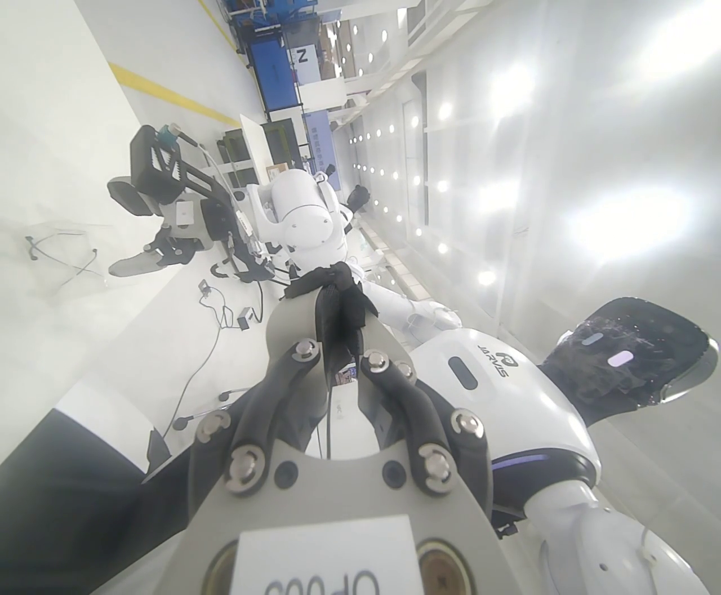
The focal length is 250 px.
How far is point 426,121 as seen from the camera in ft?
17.73

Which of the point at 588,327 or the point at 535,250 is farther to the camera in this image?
the point at 535,250

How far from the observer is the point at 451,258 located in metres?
5.77

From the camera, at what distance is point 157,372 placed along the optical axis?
4.261 feet

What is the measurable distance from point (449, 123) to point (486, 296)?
136.40 inches

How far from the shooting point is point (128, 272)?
0.980ft

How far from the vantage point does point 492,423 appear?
36.3cm

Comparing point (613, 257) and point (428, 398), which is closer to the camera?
point (428, 398)

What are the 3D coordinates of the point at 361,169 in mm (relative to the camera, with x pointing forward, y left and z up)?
(6626, -382, 3332)

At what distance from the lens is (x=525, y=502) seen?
0.36 meters

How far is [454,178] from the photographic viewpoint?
5.11 m

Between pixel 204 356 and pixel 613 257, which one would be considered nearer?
pixel 204 356

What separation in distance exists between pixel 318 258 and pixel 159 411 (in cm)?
137.6

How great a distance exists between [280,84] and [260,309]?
16.114 feet

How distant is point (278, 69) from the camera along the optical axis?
492.7 cm

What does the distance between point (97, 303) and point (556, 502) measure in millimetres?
695

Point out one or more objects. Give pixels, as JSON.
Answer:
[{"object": "zip ties", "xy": [61, 258]}]

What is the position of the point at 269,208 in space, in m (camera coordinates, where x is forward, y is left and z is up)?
(0.374, 0.115, 0.130)
